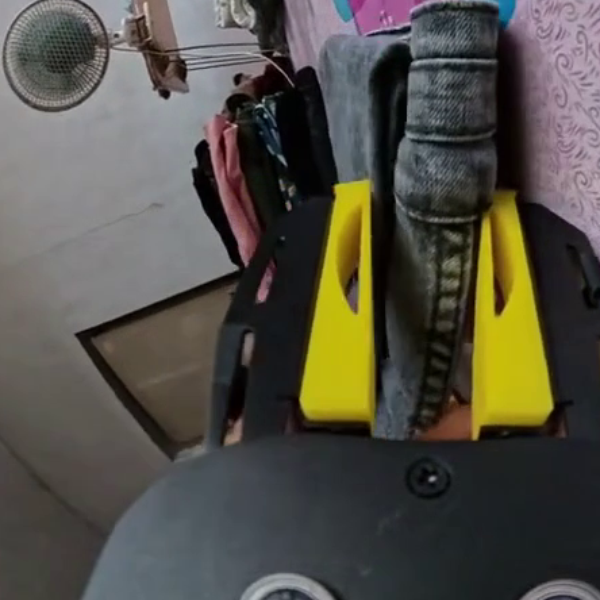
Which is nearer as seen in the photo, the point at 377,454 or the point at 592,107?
the point at 377,454

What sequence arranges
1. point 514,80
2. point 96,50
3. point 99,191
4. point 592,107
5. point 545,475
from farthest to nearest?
point 99,191
point 96,50
point 514,80
point 592,107
point 545,475

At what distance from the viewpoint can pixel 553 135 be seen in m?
0.098

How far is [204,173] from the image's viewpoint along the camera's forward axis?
1.172 meters

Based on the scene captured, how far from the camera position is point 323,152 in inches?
24.06

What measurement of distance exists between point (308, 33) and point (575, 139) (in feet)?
1.842

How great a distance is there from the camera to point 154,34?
76.5 cm

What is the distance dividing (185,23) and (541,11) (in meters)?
1.659

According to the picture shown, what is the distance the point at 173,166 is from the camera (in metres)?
1.642

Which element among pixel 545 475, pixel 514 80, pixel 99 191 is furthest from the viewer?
pixel 99 191

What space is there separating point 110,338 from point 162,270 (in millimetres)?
576

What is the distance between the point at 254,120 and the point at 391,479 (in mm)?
629

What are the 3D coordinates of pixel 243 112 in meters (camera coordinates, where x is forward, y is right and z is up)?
(0.593, -0.109, 0.304)

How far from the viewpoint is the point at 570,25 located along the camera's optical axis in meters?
0.067

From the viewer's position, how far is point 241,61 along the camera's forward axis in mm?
1226

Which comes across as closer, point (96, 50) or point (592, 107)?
point (592, 107)

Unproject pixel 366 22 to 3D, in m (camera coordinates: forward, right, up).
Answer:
(0.246, 0.043, 0.221)

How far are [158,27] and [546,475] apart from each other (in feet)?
3.776

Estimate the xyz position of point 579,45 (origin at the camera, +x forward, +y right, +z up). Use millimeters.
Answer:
(68, 77, 69)

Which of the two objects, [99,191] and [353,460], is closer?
[353,460]

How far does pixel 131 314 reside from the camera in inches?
79.98

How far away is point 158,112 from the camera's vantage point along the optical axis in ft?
4.983
